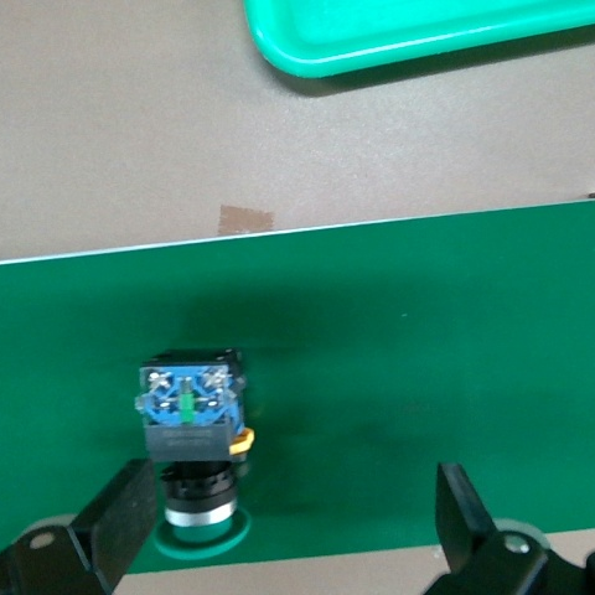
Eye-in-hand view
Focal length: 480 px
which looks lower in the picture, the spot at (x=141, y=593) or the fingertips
the spot at (x=141, y=593)
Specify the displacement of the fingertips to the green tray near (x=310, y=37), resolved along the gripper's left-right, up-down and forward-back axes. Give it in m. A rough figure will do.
0.00 m to the right, 0.18 m up, 0.10 m forward
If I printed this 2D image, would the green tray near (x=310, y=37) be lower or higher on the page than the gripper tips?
higher
